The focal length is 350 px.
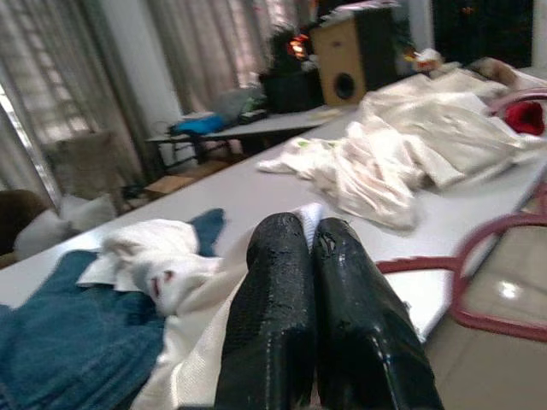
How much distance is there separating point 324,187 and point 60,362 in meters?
0.441

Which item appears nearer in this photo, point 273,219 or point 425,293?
point 273,219

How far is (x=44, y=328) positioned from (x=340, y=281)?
13.25 inches

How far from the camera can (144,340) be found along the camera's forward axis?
0.277 metres

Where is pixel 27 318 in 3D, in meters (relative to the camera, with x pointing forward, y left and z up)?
(0.323, 0.235, -0.104)

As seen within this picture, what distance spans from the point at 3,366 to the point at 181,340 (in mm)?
119

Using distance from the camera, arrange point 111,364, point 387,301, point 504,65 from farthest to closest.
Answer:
point 504,65 → point 111,364 → point 387,301

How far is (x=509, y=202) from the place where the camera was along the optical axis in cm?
42.3

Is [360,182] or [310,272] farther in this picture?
[360,182]

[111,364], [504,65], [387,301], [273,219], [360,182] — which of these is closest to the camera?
[387,301]

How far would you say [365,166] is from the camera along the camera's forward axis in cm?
57.6

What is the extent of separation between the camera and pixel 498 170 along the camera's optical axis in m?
0.504

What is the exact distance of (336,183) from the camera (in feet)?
1.790

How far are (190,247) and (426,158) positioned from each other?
1.202 ft

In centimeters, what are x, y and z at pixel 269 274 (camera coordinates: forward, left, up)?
(6.6, 0.1, -1.3)

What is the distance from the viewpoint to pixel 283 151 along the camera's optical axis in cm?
95.2

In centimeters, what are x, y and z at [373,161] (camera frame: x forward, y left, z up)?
(57.0, -15.8, 7.6)

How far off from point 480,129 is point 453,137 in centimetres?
4.9

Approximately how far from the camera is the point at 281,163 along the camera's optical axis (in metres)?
0.768

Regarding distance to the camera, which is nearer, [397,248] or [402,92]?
[397,248]

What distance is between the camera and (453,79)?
2.461ft

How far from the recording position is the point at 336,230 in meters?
0.084

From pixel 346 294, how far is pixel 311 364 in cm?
1.4
